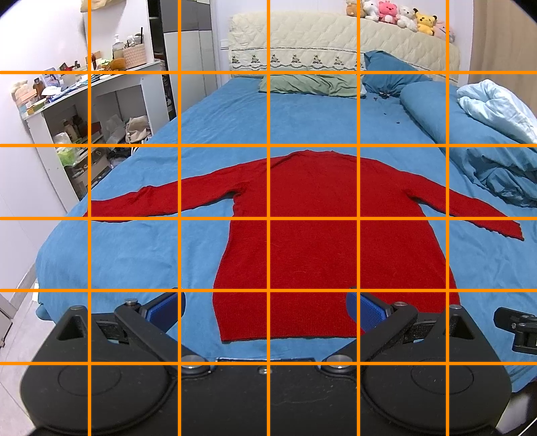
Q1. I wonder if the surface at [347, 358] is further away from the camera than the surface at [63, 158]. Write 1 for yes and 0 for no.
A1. 0

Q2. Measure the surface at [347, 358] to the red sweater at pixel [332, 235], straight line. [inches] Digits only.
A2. 15.1

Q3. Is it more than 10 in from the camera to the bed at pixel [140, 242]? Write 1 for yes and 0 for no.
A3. 1

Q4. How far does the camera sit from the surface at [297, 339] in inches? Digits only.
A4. 12.0

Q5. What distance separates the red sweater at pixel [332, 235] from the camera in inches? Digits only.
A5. 17.0

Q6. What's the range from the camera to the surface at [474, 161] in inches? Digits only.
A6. 22.7

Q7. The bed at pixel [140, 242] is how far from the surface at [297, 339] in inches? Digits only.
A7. 13.9

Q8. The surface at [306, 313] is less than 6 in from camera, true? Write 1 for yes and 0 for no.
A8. 0

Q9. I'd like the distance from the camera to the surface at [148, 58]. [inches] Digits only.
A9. 39.1

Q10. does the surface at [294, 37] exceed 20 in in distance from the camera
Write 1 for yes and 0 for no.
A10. 1

